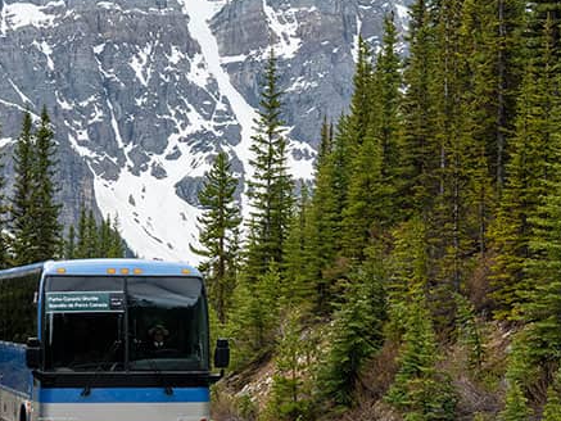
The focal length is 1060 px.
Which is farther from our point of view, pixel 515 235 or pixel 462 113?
pixel 462 113

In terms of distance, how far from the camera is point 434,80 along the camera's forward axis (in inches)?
1872

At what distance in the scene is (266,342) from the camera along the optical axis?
139 ft

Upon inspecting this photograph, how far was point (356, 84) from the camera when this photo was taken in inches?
2547

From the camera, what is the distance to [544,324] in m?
21.4

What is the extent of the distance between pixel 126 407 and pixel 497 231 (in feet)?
60.1

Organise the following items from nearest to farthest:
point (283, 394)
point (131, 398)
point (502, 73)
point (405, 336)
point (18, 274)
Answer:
point (131, 398) < point (18, 274) < point (405, 336) < point (283, 394) < point (502, 73)

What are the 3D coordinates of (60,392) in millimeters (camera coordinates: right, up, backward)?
(-3355, -2766, -16179)

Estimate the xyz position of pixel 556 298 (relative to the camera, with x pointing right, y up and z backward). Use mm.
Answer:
(5306, -1673, -21270)

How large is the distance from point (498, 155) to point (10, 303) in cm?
2363

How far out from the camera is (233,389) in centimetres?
4020

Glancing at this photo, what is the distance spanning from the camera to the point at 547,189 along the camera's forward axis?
31712 mm

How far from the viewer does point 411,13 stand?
203 feet

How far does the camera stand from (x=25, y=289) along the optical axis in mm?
18371

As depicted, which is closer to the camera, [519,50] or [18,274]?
[18,274]

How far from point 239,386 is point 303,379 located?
347 inches

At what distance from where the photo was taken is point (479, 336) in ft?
90.4

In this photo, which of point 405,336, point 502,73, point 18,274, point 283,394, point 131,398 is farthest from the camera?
point 502,73

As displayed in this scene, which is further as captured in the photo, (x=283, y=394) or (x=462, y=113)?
(x=462, y=113)

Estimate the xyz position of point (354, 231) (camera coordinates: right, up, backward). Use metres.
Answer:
(3.25, -0.90, -47.69)

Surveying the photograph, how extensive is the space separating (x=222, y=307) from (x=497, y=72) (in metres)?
26.2

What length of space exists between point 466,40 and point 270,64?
20093mm

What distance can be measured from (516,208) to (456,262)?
11.8 feet
